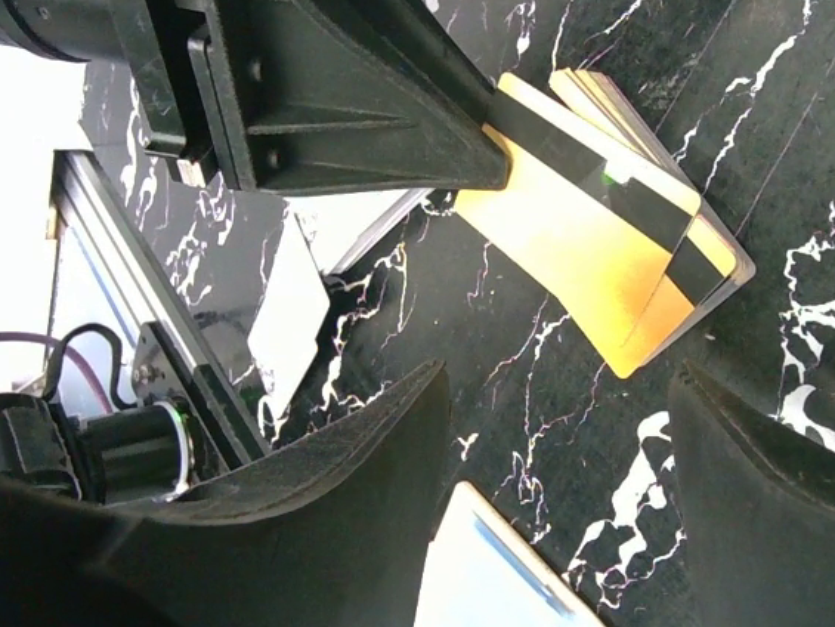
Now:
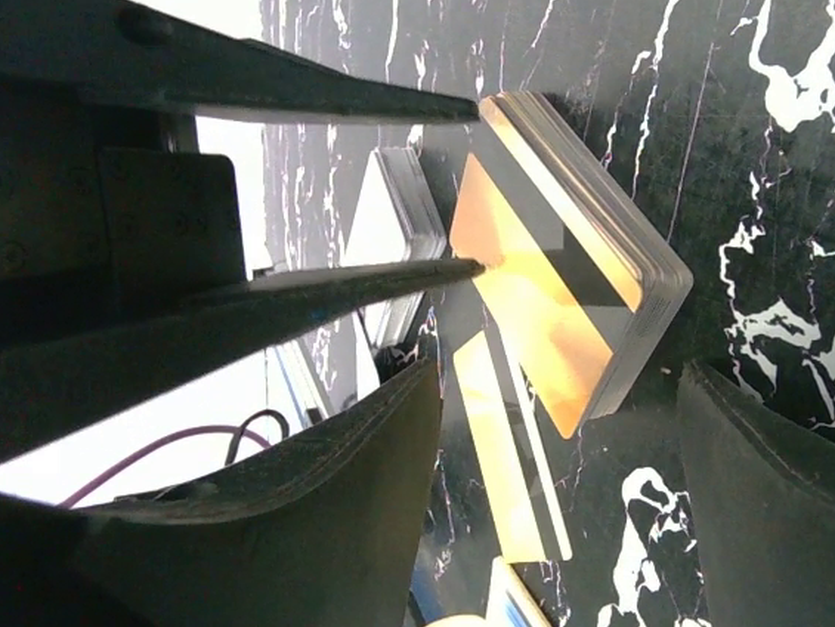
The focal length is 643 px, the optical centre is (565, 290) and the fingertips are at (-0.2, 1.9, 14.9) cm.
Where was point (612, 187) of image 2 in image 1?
[685, 181]
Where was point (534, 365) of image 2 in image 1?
[592, 320]
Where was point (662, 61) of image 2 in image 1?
[761, 91]
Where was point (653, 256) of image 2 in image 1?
[733, 250]
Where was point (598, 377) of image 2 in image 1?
[665, 336]
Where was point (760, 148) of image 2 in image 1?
out of view
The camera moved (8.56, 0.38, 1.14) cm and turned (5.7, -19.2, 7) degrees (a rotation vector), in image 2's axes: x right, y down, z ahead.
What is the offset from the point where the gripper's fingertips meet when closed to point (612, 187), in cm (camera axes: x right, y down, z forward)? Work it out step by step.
Match in image 1: (685, 181)
Lens distortion: small
With the camera's turn undone = (685, 181) rotated by (-5.7, 19.2, -7) degrees = (916, 207)
Parallax in x = 916 − 612 = 304 px
Pixels from centre = 916 − 565 = 351 px
Depth = (focal length × move right − pixels from centre × move ahead) / parallax = (643 × 8.56 − 351 × 1.14) / 304 = (5504.08 − 400.14) / 304 = 5103.94 / 304 = 16.8 cm
Right of the camera = (x − centre x) × depth / focal length = (612 − 565) × 16.8 / 643 = 1.2 cm
Down from the camera = (y − centre y) × depth / focal length = (187 − 290) × 16.8 / 643 = -2.7 cm
Offset = (right, down, depth) − fingertips = (1.2, -2.7, 16.8) − (-0.2, 1.9, 14.9) = (1.4, -4.6, 1.9) cm
Would closing now pinch that exact spot? no
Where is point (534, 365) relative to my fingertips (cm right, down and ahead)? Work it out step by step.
Match in image 1: (592, 320)
Lens distortion: small
With the camera's turn undone = (592, 320) rotated by (-5.7, 19.2, -7) degrees = (829, 372)
Parallax in x = 829 − 534 = 295 px
Pixels from centre = 829 − 565 = 264 px
Depth = (focal length × move right − pixels from centre × move ahead) / parallax = (643 × 8.56 − 264 × 1.14) / 295 = (5504.08 − 300.96) / 295 = 5203.12 / 295 = 17.6 cm
Right of the camera = (x − centre x) × depth / focal length = (534 − 565) × 17.6 / 643 = -0.8 cm
Down from the camera = (y − centre y) × depth / focal length = (365 − 290) × 17.6 / 643 = 2.1 cm
Offset = (right, down, depth) − fingertips = (-0.8, 2.1, 17.6) − (-0.2, 1.9, 14.9) = (-0.6, 0.2, 2.7) cm
Would closing now pinch that exact spot? no
